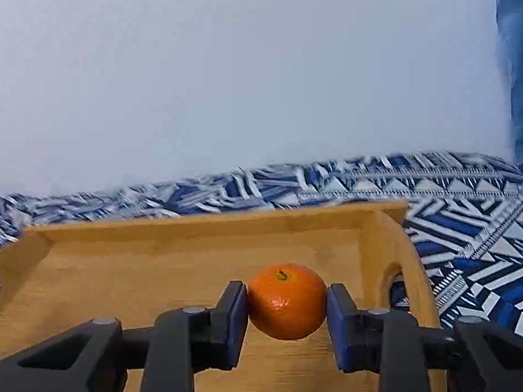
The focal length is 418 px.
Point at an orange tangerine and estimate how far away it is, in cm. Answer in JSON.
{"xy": [287, 301], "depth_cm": 13.0}
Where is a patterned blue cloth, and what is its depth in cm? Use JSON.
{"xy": [516, 259], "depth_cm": 29.1}
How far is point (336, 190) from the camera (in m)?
0.423
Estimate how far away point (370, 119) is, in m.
0.520
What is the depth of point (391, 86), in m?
0.500
